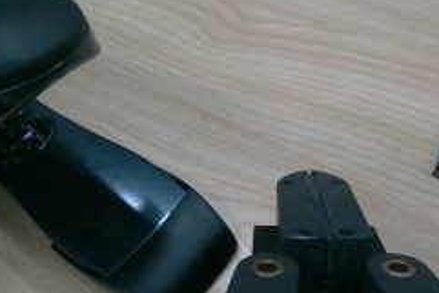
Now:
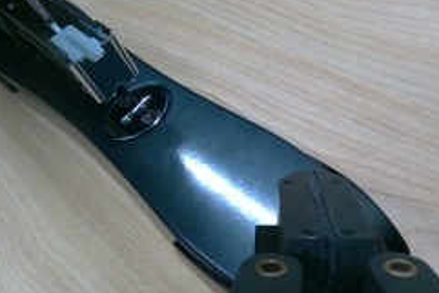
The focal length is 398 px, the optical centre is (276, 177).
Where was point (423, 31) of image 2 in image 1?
[269, 74]
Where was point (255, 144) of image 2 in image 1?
[121, 163]
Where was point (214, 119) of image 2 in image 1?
[89, 144]
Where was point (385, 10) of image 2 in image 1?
[243, 57]
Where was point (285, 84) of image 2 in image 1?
[158, 116]
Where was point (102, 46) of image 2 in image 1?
moved
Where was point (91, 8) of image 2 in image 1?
out of view
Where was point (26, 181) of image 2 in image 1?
out of view
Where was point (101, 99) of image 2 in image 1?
out of view
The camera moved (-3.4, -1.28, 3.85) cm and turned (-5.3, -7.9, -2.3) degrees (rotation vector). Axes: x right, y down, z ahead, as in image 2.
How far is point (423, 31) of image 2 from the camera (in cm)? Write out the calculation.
Match in image 1: (269, 74)
Lens distortion: small
Corrected for the turn = (269, 74) rotated by (5.3, 7.9, 2.3) degrees = (330, 34)
Disparity in x = 330 - 423 = -93 px
Pixels from centre = 330 - 276 = 54 px
Depth = (focal length * move right - pixels from centre * move ahead) / disparity = (398 * (-3.4) - 54 * 3.85) / (-93) = (-1353.2 - 207.9) / (-93) = -1561.1 / (-93) = 16.8 cm
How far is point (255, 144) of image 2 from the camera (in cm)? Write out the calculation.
Match in image 1: (121, 163)
Lens distortion: small
Corrected for the turn = (121, 163) rotated by (5.3, 7.9, 2.3) degrees = (182, 122)
Disparity in x = 182 - 255 = -73 px
Pixels from centre = 182 - 276 = -94 px
Depth = (focal length * move right - pixels from centre * move ahead) / disparity = (398 * (-3.4) - (-94) * 3.85) / (-73) = (-1353.2 - (-361.9)) / (-73) = -991.3 / (-73) = 13.6 cm
